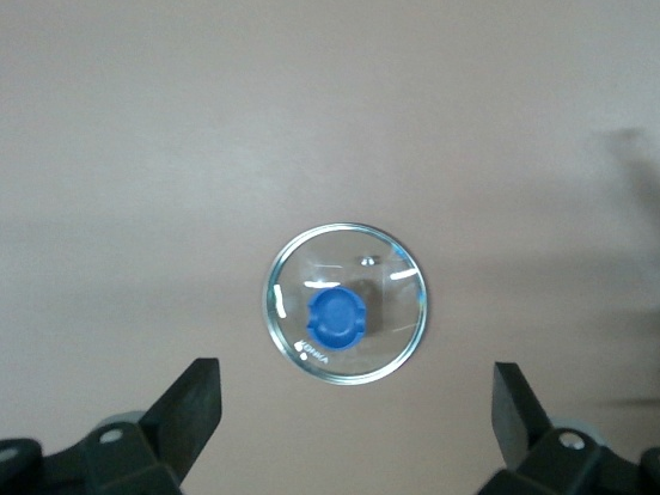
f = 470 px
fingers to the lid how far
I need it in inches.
10.9
